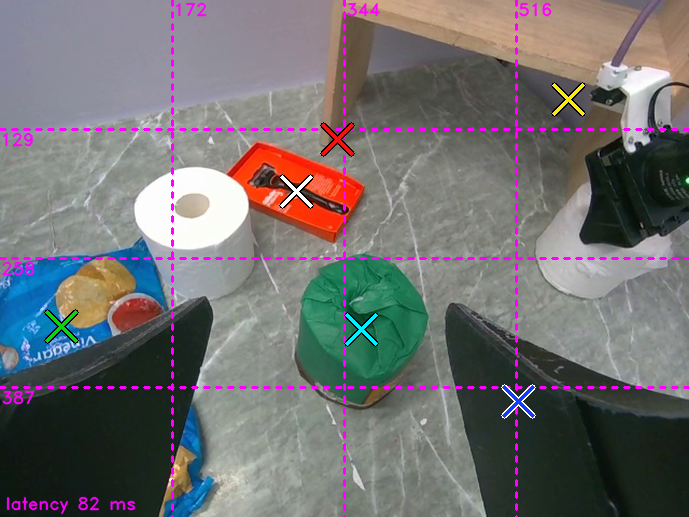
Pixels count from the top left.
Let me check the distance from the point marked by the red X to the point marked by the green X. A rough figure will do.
The distance is about 0.45 m.
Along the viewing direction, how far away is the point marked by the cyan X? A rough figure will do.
0.36 m from the camera.
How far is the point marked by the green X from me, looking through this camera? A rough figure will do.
It's 0.40 m away.
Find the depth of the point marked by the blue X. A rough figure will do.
The camera is 0.09 m from the point marked by the blue X.
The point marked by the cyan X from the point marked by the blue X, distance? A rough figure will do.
I'd say 0.27 m.
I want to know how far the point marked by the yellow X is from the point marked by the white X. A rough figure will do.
Looks like 0.54 m.
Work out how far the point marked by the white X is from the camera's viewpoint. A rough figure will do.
Roughly 0.57 m from the viewpoint.
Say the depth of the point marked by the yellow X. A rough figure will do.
0.76 m.
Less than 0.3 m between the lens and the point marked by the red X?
no
